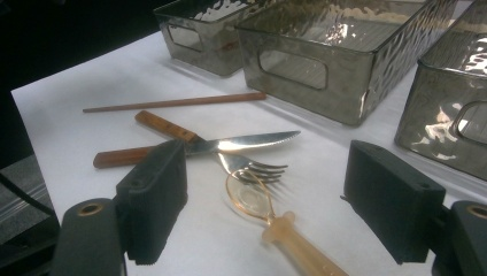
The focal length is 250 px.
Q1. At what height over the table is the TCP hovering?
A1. 88 mm.

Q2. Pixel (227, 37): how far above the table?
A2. 54 mm.

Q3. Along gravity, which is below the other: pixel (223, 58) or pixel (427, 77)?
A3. Pixel (223, 58).

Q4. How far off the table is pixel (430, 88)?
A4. 62 mm.

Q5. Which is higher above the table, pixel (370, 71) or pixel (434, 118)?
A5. Pixel (370, 71).

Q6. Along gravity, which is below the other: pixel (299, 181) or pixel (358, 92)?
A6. Pixel (299, 181).

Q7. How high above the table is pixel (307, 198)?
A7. 0 mm.

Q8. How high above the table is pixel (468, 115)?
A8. 50 mm.

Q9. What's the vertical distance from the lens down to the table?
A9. 170 mm.

